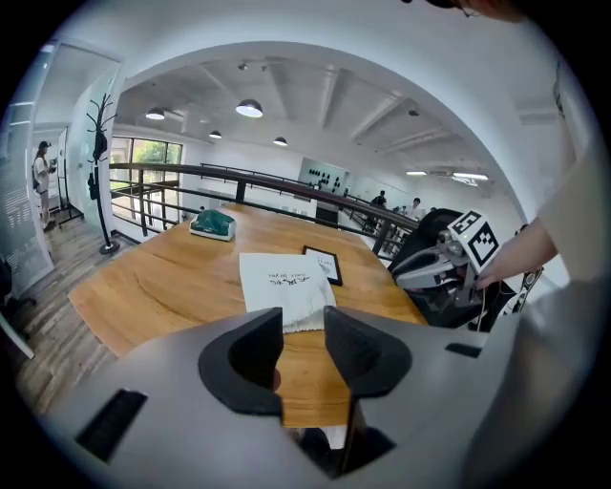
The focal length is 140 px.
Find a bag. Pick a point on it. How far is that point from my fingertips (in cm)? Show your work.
Where the fingertips would meet: pixel (312, 306), depth ≈ 11.0 cm
Bag: pixel (284, 287), depth ≈ 34.3 cm
Ahead = object depth - fingertip depth = 34.3 - 11.0 = 23.3 cm
Right of the fingertips ≈ -5.1 cm
Down from the fingertips ≈ 6.1 cm
Total distance = √(ahead² + right² + down²) = √(23.3² + (-5.1)² + 6.1²) = 24.6 cm
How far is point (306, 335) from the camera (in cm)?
26.0
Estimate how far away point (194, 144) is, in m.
4.686
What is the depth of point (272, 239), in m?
0.624
